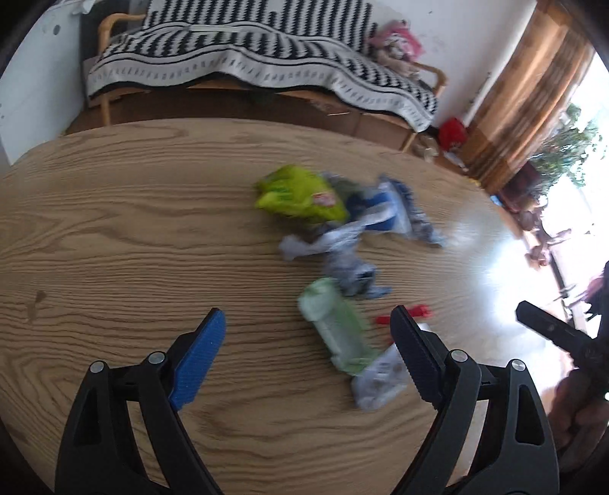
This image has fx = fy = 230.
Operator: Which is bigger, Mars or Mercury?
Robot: Mars is bigger
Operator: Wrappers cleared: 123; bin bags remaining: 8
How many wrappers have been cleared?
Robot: 123 wrappers
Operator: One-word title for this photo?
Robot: Wrappers
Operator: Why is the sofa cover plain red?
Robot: It's black and white, patterned
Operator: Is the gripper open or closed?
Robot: Open
Operator: For the red scrap at column 420, row 311 and the black-and-white striped blanket at column 247, row 69, whose distance to the camera is larger?
Robot: the black-and-white striped blanket
